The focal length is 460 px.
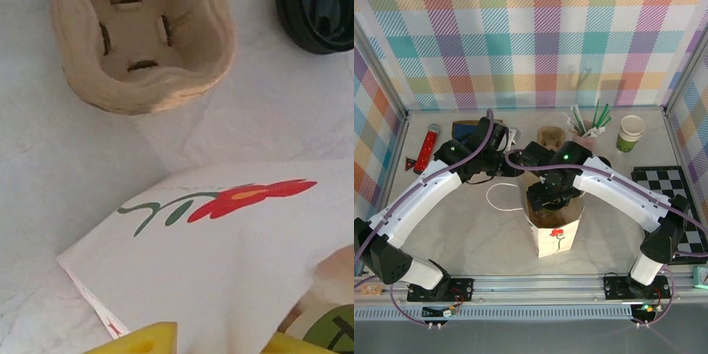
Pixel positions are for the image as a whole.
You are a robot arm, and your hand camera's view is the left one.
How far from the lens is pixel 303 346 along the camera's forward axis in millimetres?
77

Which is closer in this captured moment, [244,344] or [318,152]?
[244,344]

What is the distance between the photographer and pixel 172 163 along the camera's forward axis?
1.166 feet

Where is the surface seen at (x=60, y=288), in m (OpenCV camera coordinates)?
(-0.079, 0.076, 0.318)

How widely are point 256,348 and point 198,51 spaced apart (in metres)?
0.255

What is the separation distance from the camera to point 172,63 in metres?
0.318

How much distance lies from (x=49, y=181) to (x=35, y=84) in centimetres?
6.9

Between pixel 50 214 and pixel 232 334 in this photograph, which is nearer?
pixel 232 334

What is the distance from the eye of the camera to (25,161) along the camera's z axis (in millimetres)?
319

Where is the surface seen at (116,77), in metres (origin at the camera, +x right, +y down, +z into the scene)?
(-0.039, -0.065, 0.299)

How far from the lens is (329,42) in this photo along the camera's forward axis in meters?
0.379

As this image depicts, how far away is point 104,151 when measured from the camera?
1.112 ft

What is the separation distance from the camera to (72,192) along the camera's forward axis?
328mm

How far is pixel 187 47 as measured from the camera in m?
0.312

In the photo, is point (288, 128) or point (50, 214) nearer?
point (50, 214)

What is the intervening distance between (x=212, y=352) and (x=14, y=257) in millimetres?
248

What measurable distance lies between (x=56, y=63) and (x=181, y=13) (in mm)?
97
